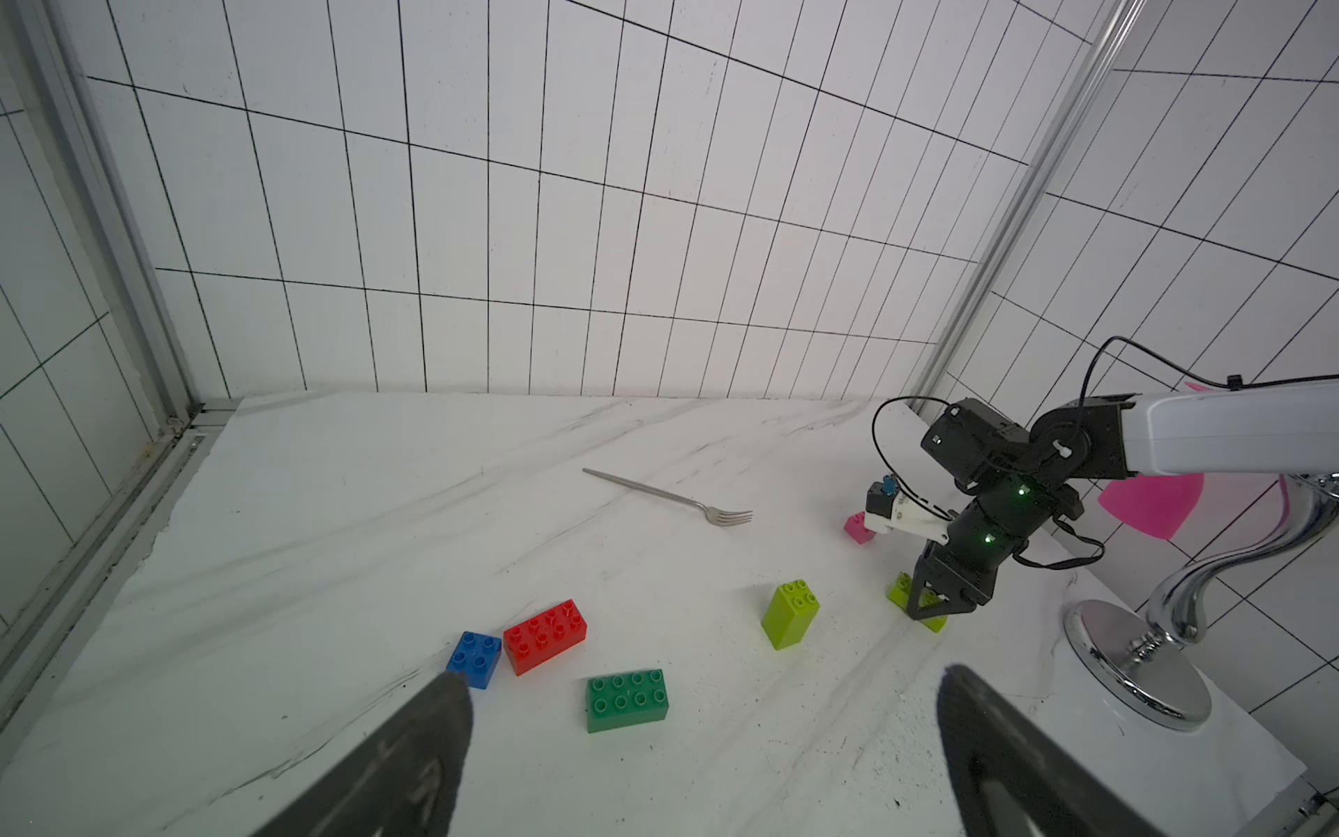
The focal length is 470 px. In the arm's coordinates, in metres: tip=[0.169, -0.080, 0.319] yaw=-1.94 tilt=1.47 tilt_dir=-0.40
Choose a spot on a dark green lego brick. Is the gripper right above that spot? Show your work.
Dark green lego brick: pixel (625, 699)
Spot straight below the gripper: below the image
Error right in the image ≈ 0.022 m
Error up in the image ≈ 0.147 m
Image right, in the arm's axes = (cos(yaw), sin(yaw)) = (cos(-1.94), sin(-1.94)) = (-0.361, -0.933)
Image up, in the arm's axes = (-sin(yaw), cos(yaw)) = (0.933, -0.361)
Move = error right * image right + error up * image up = 0.022 * (-0.361, -0.933) + 0.147 * (0.933, -0.361) = (0.129, -0.074) m
Goal = tip + move = (0.169, -0.080) + (0.129, -0.074) = (0.298, -0.154) m
Length of the move = sqrt(0.129^2 + (-0.074)^2) = 0.149 m
Lined up (within 0.02 m)? 0.149 >= 0.02, so no
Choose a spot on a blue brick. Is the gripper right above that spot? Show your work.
Blue brick: pixel (476, 652)
Spot straight below the gripper: below the image
Error right in the image ≈ -0.100 m
Error up in the image ≈ 0.167 m
Image right, in the arm's axes = (cos(yaw), sin(yaw)) = (cos(-1.94), sin(-1.94)) = (-0.361, -0.933)
Image up, in the arm's axes = (-sin(yaw), cos(yaw)) = (0.933, -0.361)
Move = error right * image right + error up * image up = -0.100 * (-0.361, -0.933) + 0.167 * (0.933, -0.361) = (0.192, 0.033) m
Goal = tip + move = (0.169, -0.080) + (0.192, 0.033) = (0.361, -0.047) m
Length of the move = sqrt(0.192^2 + 0.033^2) = 0.195 m
Lined up (within 0.02 m)? 0.195 >= 0.02, so no
